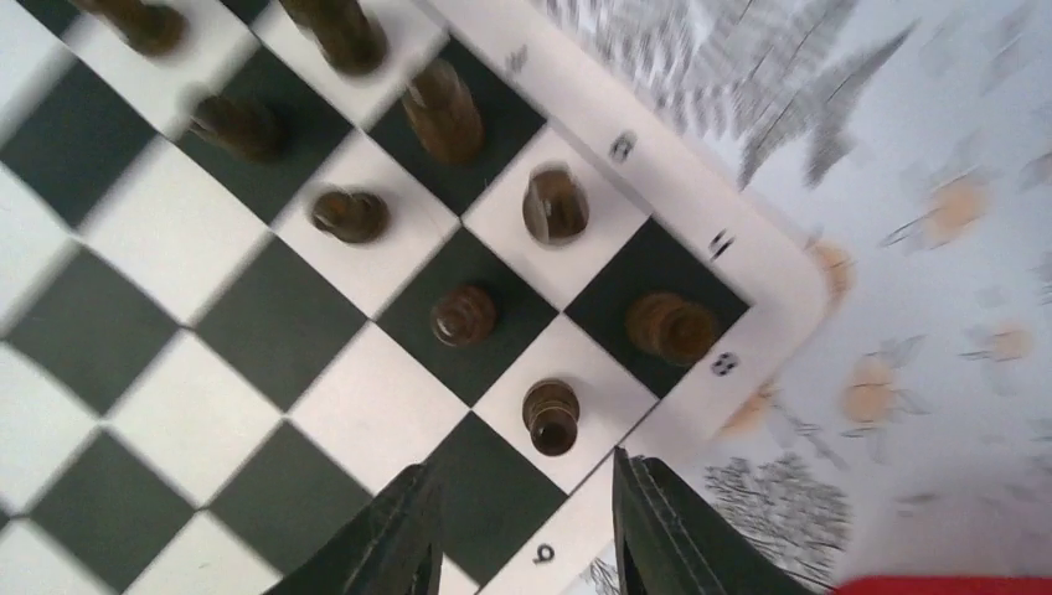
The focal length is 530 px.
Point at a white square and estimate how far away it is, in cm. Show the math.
Position in the image: (366, 269)
Edges: (314, 177), (415, 269)
Span in the image = sqrt((415 - 314)^2 + (269 - 177)^2) = 137 px
Physical span ≈ 3.7 cm
Depth = focal length * physical span / span in the image = 530 * 3.7 / 137 = 14.3 cm
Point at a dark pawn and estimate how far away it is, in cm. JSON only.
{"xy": [550, 405], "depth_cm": 13.8}
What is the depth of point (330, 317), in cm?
14.8
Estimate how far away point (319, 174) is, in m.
0.15
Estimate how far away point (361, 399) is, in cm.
14.9
